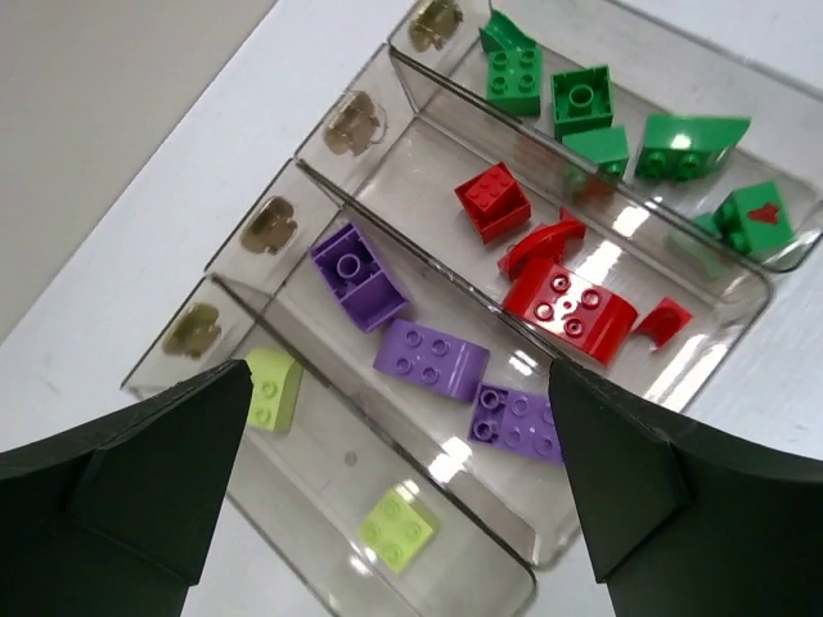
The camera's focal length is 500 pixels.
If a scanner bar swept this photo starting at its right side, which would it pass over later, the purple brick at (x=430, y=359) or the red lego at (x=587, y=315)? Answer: the purple brick
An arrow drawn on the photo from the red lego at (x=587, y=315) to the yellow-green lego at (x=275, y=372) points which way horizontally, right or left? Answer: left
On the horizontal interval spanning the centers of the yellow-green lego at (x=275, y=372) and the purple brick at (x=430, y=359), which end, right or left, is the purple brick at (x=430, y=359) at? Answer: right
